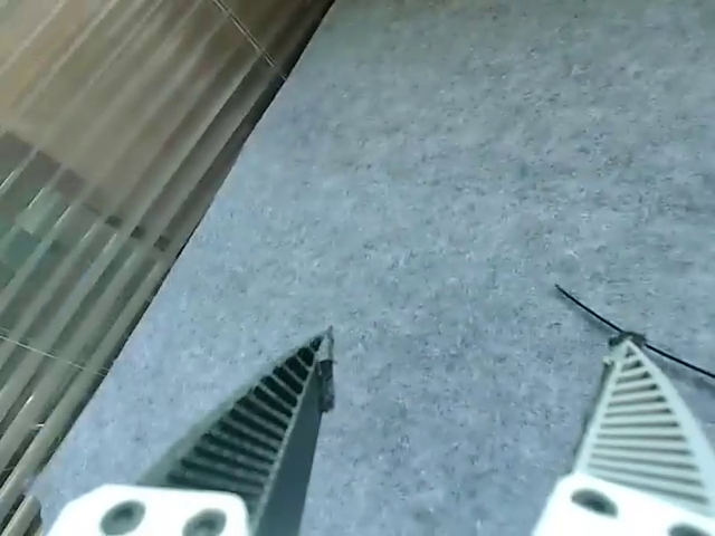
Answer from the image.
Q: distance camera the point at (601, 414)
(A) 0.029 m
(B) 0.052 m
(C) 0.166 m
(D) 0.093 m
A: D
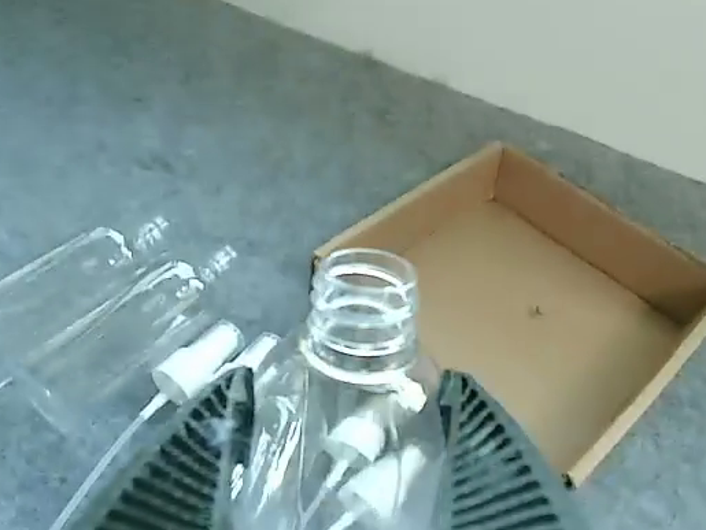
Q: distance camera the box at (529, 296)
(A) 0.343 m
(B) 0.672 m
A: A
